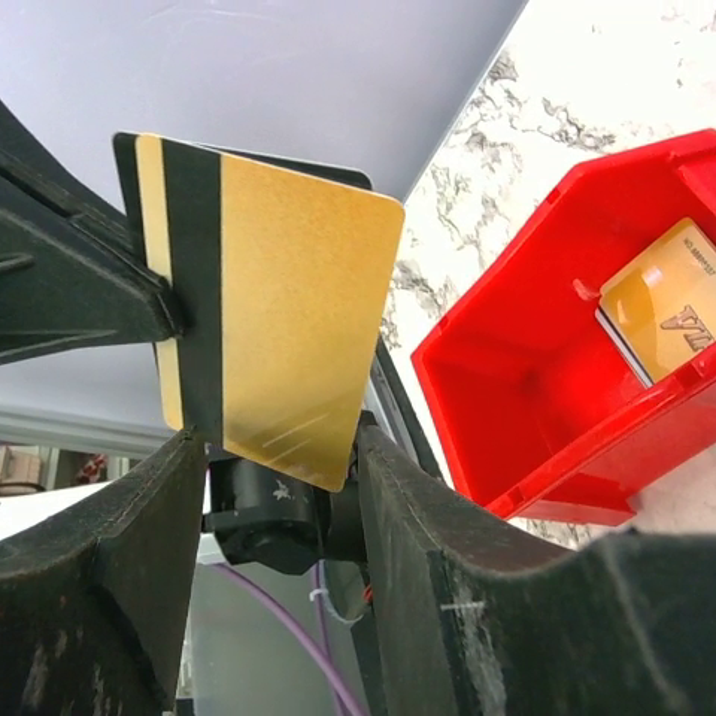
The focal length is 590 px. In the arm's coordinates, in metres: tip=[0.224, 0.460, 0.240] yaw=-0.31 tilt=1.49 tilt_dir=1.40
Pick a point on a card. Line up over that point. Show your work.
Card: at (677, 297)
Going straight down, the gripper lands at: (280, 438)
Error right in the picture ≈ 0.018 m
Error up in the picture ≈ 0.108 m
Picture right, in the arm's axes = (cos(yaw), sin(yaw)) = (cos(-0.31), sin(-0.31)) = (0.952, -0.305)
Picture up, in the arm's axes = (-sin(yaw), cos(yaw)) = (0.305, 0.952)
Move = error right · picture right + error up · picture up = 0.018 · (0.952, -0.305) + 0.108 · (0.305, 0.952) = (0.050, 0.097) m
New position = tip + move = (0.224, 0.460) + (0.050, 0.097) = (0.274, 0.557) m
Length of the move = √(0.050² + 0.097²) = 0.109 m
Lined up before moving (within 0.02 m)? 0.109 ≥ 0.02, so no
